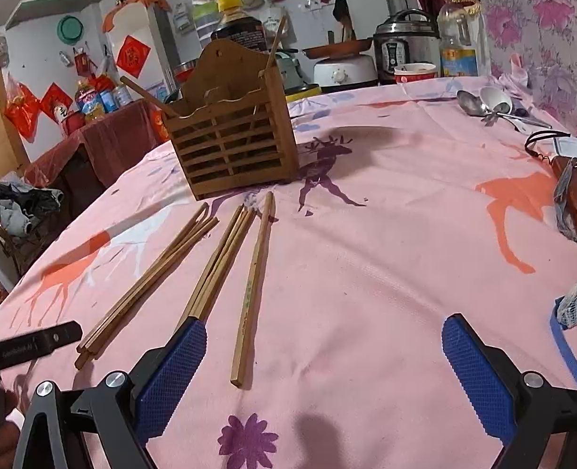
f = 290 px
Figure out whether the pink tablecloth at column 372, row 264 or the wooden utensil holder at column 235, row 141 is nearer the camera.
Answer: The pink tablecloth
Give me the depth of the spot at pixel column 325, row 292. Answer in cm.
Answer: 18.8 cm
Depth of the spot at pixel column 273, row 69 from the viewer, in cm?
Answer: 31.0 cm
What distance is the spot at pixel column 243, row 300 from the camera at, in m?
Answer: 0.206 m
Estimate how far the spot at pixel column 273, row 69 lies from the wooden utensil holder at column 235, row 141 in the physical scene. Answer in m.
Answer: 0.099 m
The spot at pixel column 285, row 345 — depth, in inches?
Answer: 6.4 in
